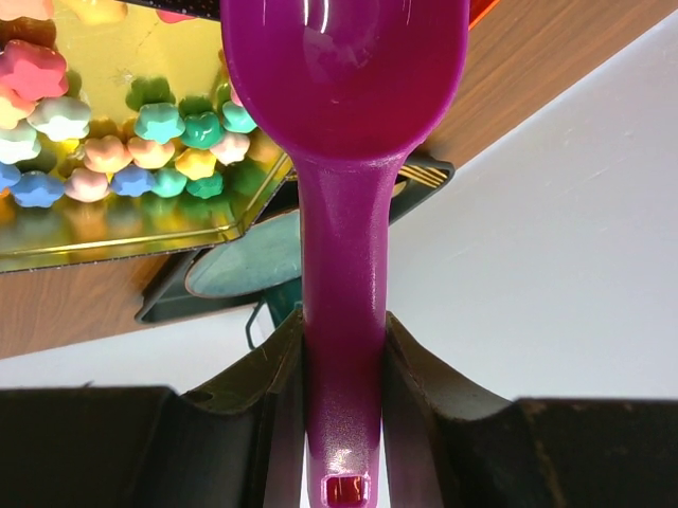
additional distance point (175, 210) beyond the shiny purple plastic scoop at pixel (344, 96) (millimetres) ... 179
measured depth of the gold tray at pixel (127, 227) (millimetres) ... 250
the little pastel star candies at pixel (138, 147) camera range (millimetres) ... 216
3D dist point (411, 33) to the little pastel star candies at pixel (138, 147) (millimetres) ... 179
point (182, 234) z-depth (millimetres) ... 265
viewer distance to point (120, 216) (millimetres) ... 251
